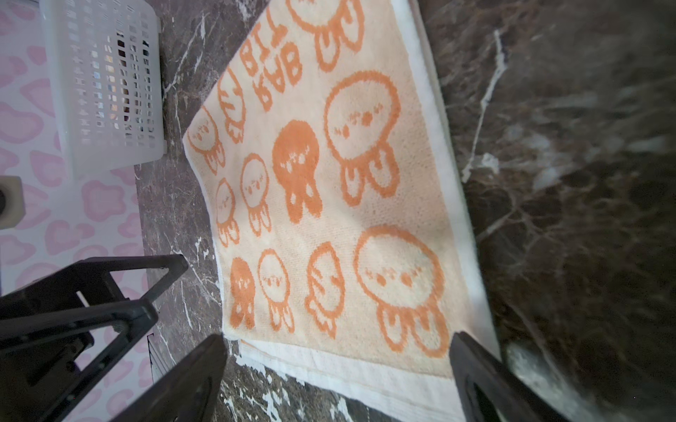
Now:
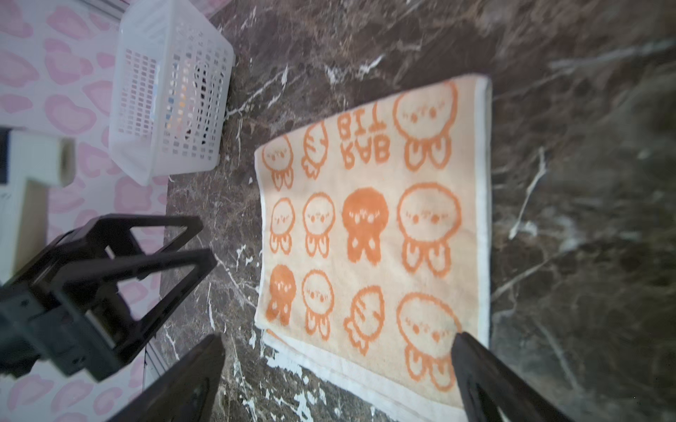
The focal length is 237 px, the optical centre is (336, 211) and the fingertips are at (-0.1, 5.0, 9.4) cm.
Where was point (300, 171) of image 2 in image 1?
[228, 140]
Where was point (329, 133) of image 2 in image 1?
[237, 76]
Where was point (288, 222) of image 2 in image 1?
[229, 205]
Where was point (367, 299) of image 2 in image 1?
[320, 264]
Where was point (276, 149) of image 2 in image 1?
[199, 126]
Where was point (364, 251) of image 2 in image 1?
[304, 203]
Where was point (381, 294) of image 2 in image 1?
[333, 250]
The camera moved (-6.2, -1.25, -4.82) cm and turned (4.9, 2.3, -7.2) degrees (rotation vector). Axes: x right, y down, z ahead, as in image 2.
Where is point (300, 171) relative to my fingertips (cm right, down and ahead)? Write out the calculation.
Match in image 1: (228, 140)
Lens distortion: small
Corrected for the turn = (228, 140) rotated by (-4.9, -2.3, 7.2) degrees = (228, 147)
Shift in x = 228 − 300 = -72 px
Pixels from centre = 228 − 336 = -108 px
Depth = (focal length × move right − pixels from centre × move ahead) ÷ shift = (237 × (-6.2) − (-108) × (-4.82)) ÷ (-72) = (-1469.4 − 520.56) ÷ (-72) = -1989.96 ÷ (-72) = 27.6 cm
Right of the camera ≈ -4.2 cm
Down from the camera ≈ -4.3 cm
From the fingertips = (right, down, depth) − fingertips = (-4.2, -4.3, 27.6) − (-0.1, 5.0, 9.4) = (-4.1, -9.3, 18.2) cm
Between the fingers? no
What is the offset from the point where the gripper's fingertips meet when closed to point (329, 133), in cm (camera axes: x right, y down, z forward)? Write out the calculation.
Match in image 1: (237, 76)
Lens distortion: small
Corrected for the turn = (237, 76) rotated by (-4.9, -2.3, 7.2) degrees = (247, 88)
Shift in x = 247 − 329 = -82 px
Pixels from centre = 247 − 336 = -89 px
Depth = (focal length × move right − pixels from centre × move ahead) ÷ shift = (237 × (-6.2) − (-89) × (-4.82)) ÷ (-82) = (-1469.4 − 428.98) ÷ (-82) = -1898.38 ÷ (-82) = 23.2 cm
Right of the camera ≈ -0.8 cm
Down from the camera ≈ -7.2 cm
From the fingertips = (right, down, depth) − fingertips = (-0.8, -7.2, 23.2) − (-0.1, 5.0, 9.4) = (-0.7, -12.2, 13.8) cm
Between the fingers? no
